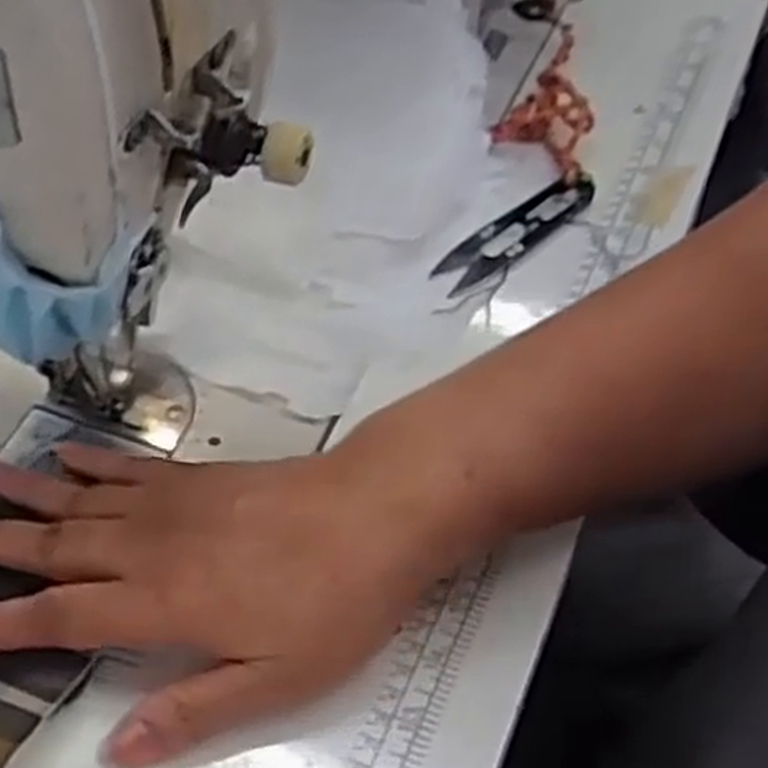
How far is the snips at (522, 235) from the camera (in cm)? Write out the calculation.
Opposite edges: (449, 295), (594, 187)
Actual size ≈ 8.5 cm
Size in pixels = √((594 − 449)² + (295 − 187)²) = 181 px
Focal length ≈ 1130 px
Distance from the camera = focal length × actual size / size in pixels = 1130 × 8.5 / 181 = 53.1 cm
